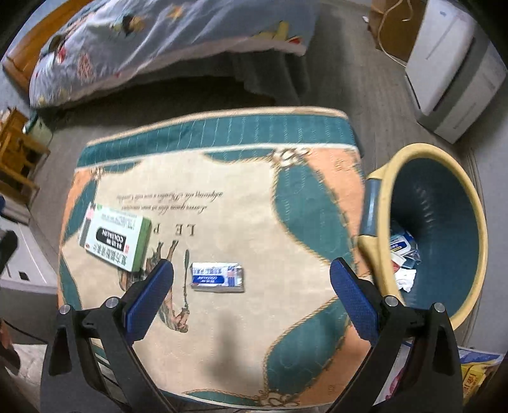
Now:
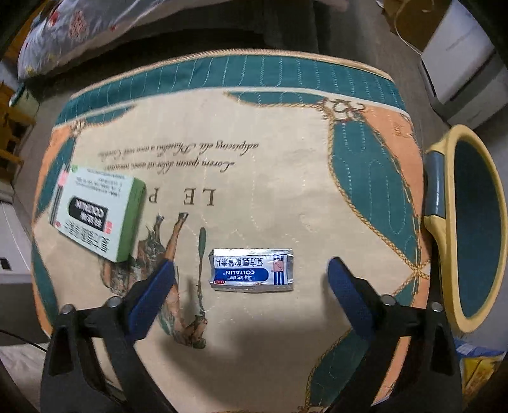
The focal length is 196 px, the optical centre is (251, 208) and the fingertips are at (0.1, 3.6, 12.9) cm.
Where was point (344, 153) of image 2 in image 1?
[285, 193]
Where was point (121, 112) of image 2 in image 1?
[131, 165]
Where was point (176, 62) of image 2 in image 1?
[168, 125]
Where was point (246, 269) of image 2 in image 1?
[211, 275]
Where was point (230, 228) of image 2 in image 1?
[204, 250]
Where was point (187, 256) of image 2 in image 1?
[178, 268]
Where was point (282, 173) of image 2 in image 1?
[238, 212]
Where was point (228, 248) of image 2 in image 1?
[201, 262]
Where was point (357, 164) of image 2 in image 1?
[295, 200]
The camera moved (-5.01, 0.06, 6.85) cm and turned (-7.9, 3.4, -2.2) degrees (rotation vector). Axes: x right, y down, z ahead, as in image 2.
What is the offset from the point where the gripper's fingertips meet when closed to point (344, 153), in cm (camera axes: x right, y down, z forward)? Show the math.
In image 1: (285, 193)
Lens distortion: too large to triangulate
Estimated depth ≈ 14.3 cm
Right of the camera ≈ 7.6 cm
Down from the camera ≈ -4.5 cm
From the fingertips = (right, down, depth) - fingertips = (7.6, -4.5, 14.3) - (0.1, 3.6, 12.9) = (7.5, -8.1, 1.4) cm
If I closed now, would that point be between the fingertips? no
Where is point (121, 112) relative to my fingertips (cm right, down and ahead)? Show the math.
In image 1: (131, 165)
Lens distortion: too large to triangulate
Estimated depth ≈ 16.5 cm
Right of the camera ≈ -14.8 cm
Down from the camera ≈ -10.9 cm
From the fingertips = (right, down, depth) - fingertips = (-14.8, -10.9, 16.5) - (0.1, 3.6, 12.9) = (-14.9, -14.5, 3.6) cm
If I closed now, would that point be between the fingertips? no
